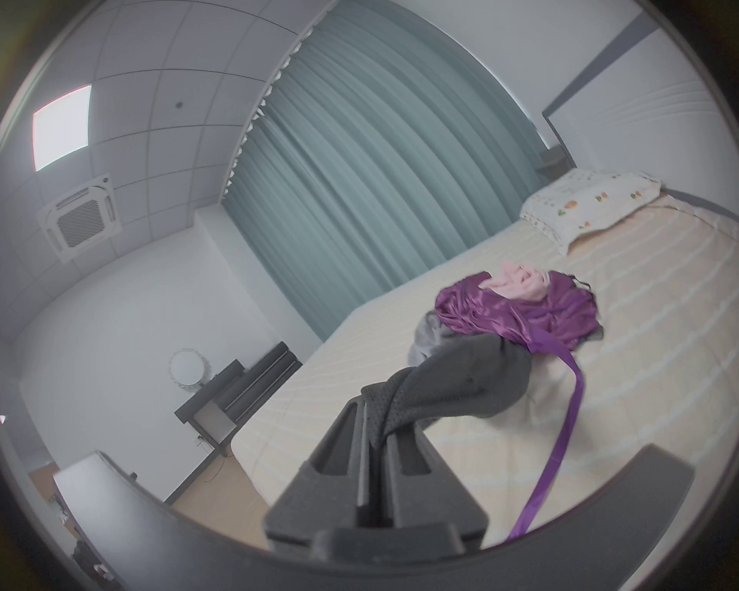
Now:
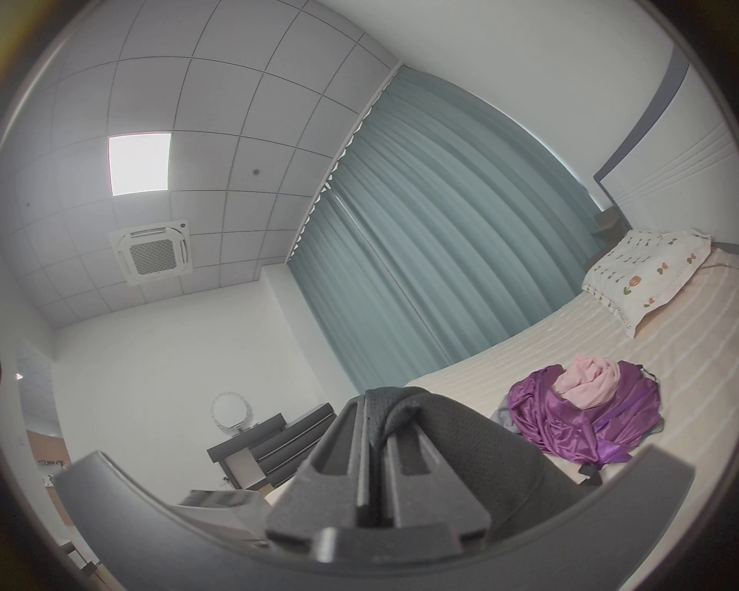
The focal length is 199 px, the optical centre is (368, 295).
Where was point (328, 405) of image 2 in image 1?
[282, 344]
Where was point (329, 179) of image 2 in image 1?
[262, 105]
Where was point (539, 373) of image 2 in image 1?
[466, 278]
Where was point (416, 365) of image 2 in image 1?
[361, 295]
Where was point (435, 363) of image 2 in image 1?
[381, 292]
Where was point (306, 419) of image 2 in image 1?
[263, 361]
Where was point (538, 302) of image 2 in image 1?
[478, 231]
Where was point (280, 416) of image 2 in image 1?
[236, 362]
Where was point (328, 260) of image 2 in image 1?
[264, 193]
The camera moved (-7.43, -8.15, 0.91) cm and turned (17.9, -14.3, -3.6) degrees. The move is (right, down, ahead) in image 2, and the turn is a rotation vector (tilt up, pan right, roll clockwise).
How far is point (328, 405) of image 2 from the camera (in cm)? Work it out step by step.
In image 1: (282, 344)
Lens distortion: too large to triangulate
Estimated depth ≈ 252.5 cm
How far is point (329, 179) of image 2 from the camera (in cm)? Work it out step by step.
In image 1: (262, 105)
Lens distortion: too large to triangulate
Estimated depth ≈ 231.0 cm
